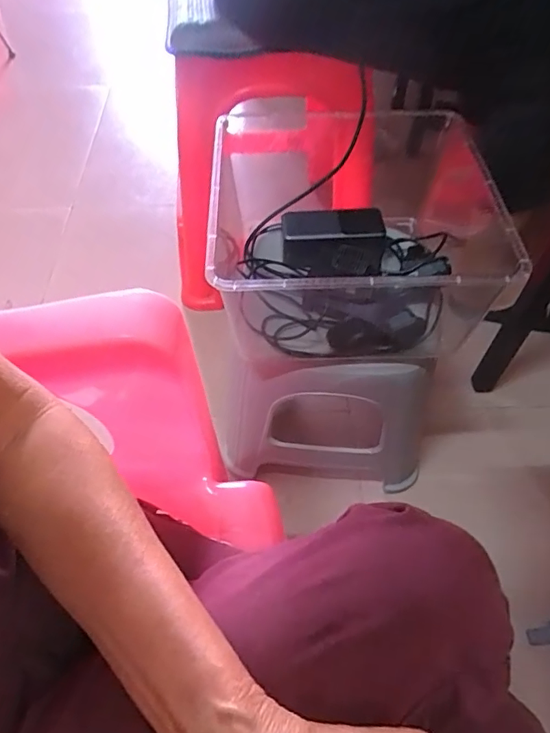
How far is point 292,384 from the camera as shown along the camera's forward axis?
0.622 metres

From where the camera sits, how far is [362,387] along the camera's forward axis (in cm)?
61.4

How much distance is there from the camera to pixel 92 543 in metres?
0.251

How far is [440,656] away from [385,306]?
1.509ft

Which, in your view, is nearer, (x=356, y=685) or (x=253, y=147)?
(x=356, y=685)

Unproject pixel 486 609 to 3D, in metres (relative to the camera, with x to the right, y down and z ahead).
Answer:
(0.102, 0.116, 0.242)

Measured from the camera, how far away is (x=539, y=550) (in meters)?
0.892

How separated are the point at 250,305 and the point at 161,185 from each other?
0.891 metres

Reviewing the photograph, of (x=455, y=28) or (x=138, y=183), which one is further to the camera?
(x=138, y=183)

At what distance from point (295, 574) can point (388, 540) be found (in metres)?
0.052

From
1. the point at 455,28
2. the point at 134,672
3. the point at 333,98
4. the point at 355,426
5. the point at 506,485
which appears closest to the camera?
the point at 134,672

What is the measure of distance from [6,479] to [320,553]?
172 mm

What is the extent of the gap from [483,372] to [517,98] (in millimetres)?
439

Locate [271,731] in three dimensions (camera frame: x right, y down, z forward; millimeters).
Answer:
(-1, 143, 198)

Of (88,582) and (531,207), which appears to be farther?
(531,207)

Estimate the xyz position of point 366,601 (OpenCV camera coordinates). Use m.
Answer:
(0.043, 0.111, 0.238)

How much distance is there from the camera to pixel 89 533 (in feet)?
0.829

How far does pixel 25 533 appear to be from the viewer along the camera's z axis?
0.270 meters

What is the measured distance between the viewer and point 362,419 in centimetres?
94.8

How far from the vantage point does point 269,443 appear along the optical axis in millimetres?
730

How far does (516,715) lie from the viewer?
29.4cm

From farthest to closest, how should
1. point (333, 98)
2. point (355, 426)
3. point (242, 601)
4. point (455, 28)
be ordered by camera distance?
1. point (355, 426)
2. point (333, 98)
3. point (455, 28)
4. point (242, 601)

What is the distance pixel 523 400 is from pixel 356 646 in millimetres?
806
